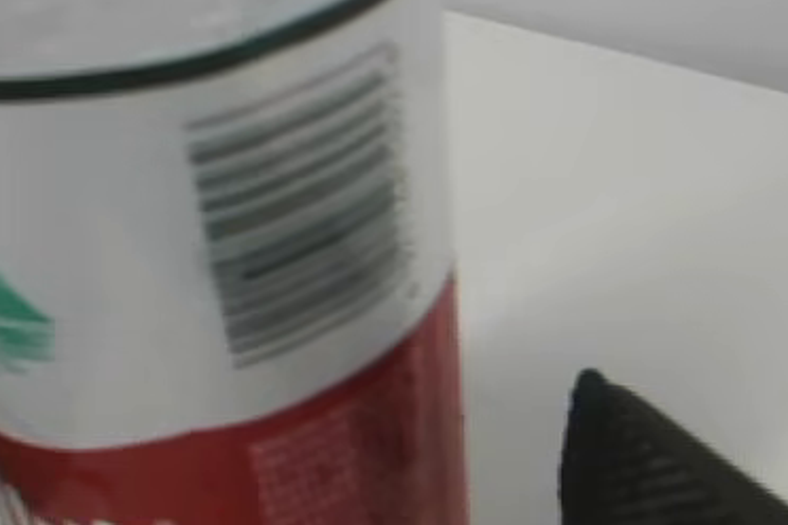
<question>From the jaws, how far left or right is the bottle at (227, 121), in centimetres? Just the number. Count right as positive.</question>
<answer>-0.2</answer>
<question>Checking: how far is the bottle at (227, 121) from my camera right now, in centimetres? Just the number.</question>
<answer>8.5</answer>
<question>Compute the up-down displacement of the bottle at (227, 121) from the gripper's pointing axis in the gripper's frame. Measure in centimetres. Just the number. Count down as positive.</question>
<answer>-4.7</answer>
